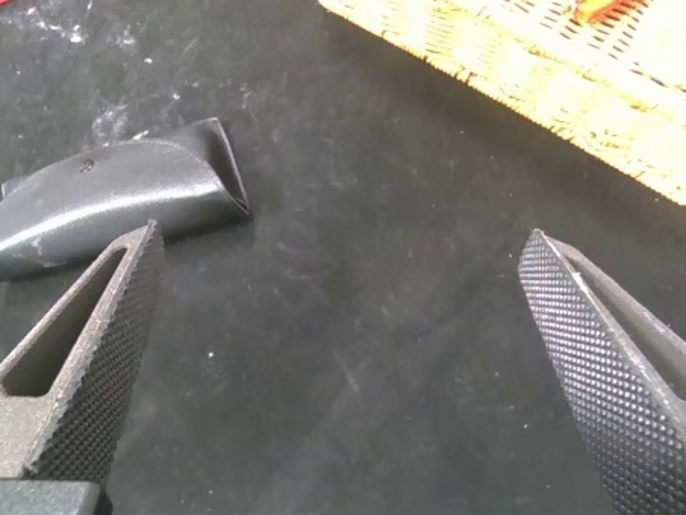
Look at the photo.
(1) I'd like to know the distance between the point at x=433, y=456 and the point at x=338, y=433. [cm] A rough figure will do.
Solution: That's roughly 5 centimetres.
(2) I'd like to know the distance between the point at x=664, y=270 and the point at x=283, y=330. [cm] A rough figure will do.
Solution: That's roughly 21 centimetres.
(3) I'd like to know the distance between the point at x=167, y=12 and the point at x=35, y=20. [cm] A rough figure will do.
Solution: That's roughly 11 centimetres.
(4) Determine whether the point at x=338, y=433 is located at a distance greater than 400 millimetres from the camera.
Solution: Nope
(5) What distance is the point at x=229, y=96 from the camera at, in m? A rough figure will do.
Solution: The depth is 0.33 metres.
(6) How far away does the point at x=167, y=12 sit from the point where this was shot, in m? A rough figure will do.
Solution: 0.35 metres from the camera.
